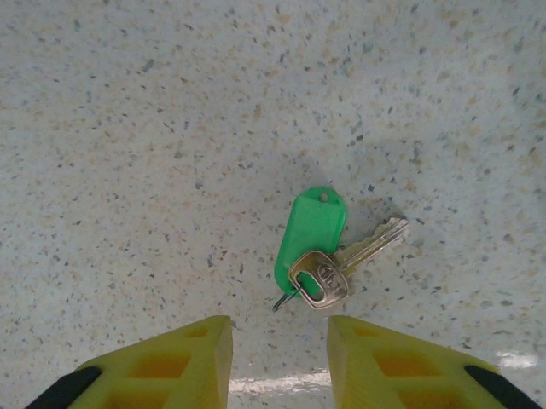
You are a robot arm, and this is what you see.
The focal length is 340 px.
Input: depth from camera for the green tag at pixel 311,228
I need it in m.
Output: 0.137m
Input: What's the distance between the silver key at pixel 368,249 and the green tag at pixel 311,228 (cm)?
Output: 2.4cm
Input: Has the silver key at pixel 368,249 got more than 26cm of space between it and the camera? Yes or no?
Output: No
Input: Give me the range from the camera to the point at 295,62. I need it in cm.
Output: 13.4cm
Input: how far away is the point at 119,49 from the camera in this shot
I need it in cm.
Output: 15.8cm
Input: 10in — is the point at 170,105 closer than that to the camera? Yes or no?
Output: Yes
